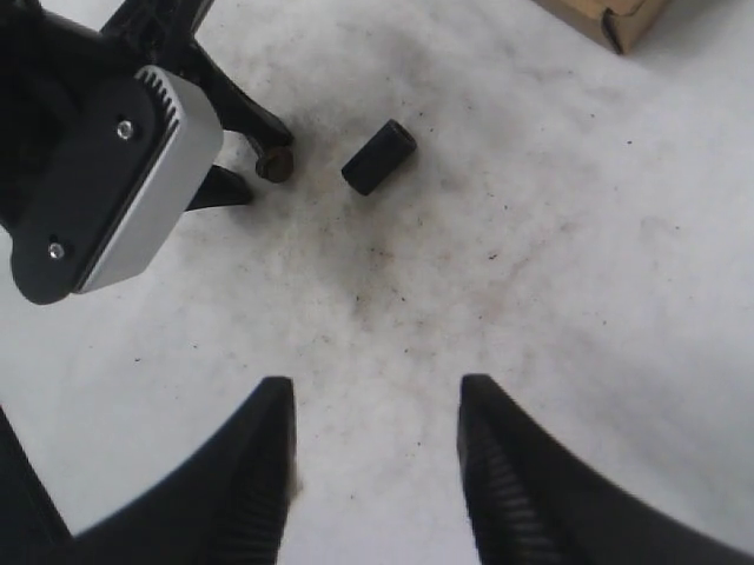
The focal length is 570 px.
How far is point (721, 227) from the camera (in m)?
0.211
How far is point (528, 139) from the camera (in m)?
0.245
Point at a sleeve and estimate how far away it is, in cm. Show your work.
Location: (379, 157)
Endpoints: (351, 186), (407, 130)
Apparent span = √((407 - 351)² + (186 - 130)²) = 79 px
Physical span ≈ 3.6 cm
Distance from the camera = focal length · physical span / apparent span = 570 · 3.6 / 79 = 26.0 cm
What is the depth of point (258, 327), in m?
0.307
